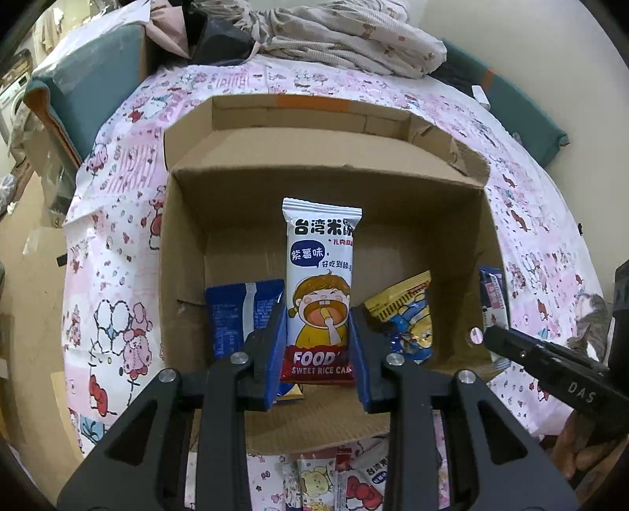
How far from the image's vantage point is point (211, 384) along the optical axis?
0.07 m

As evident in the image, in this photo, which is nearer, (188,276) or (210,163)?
(210,163)

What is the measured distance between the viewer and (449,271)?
25.5cm

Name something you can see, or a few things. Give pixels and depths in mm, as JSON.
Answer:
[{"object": "white rice-cake packet", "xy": [320, 291], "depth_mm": 116}, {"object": "yellow bag", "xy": [405, 314], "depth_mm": 213}, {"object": "blue bag", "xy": [235, 314], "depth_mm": 188}, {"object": "open brown cardboard box", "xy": [184, 244], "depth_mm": 159}]

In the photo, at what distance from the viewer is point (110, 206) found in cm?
23.6

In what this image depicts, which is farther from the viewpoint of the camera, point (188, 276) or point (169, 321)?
point (188, 276)

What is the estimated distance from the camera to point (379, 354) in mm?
81

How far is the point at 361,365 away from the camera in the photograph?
0.257ft

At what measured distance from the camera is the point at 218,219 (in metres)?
0.21

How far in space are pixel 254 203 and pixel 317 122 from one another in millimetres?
178

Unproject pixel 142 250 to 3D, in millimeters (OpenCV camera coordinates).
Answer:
(-204, -2, 232)

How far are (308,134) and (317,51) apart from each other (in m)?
0.64

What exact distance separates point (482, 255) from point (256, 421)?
25.6 centimetres

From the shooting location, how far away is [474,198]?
0.21 meters

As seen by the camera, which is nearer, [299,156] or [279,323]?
[279,323]

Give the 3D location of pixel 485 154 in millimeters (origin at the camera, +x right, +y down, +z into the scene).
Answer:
(467, -268, 506)

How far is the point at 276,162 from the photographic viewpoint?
15.0 cm

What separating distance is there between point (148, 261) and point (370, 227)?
25.9 cm
